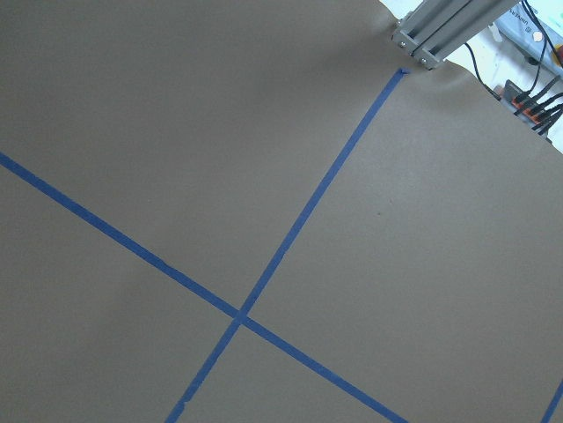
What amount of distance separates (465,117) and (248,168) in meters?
0.28

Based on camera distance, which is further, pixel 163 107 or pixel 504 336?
pixel 504 336

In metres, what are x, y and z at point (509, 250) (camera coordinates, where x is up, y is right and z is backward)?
(-0.046, 0.286, -0.513)

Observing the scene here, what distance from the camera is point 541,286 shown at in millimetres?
519

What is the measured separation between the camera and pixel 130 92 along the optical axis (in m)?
0.44

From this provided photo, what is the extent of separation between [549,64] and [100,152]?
25.93 inches

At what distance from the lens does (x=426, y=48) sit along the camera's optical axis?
1.565ft

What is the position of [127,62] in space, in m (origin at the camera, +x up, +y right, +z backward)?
(0.163, -0.166, -0.439)

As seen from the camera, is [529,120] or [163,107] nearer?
[163,107]

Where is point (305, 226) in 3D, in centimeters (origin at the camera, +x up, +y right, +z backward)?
(-1.5, 2.7, -46.5)

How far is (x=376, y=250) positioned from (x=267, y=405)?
211 mm

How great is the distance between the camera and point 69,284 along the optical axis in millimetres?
412

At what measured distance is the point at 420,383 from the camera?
478mm

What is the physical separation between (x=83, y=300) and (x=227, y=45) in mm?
315

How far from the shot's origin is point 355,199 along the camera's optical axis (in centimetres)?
47.9

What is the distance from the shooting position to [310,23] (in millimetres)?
483

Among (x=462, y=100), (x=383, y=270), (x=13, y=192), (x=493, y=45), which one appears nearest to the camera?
(x=13, y=192)

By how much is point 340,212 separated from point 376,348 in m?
0.16

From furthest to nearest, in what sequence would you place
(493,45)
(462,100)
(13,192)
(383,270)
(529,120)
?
(493,45) > (529,120) > (462,100) > (383,270) > (13,192)

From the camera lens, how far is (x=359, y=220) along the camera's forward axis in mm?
478

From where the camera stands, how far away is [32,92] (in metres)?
0.42

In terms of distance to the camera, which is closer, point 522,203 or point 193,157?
point 193,157

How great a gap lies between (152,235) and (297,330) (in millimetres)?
188
